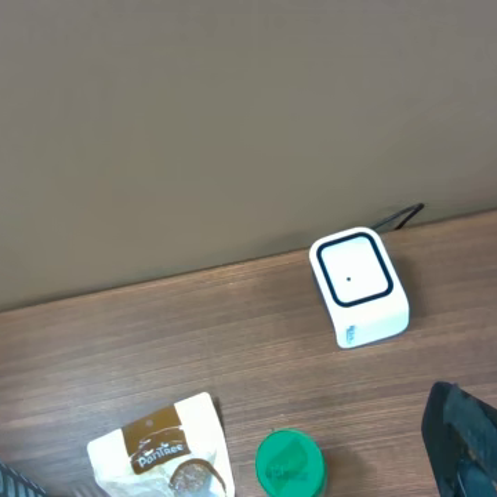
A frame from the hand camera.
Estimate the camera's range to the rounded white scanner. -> The depth is 531 millimetres.
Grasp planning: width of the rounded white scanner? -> Something like 89 millimetres.
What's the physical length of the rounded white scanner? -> Estimated 135 millimetres.
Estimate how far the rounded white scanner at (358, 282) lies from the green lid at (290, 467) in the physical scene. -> roughly 224 millimetres
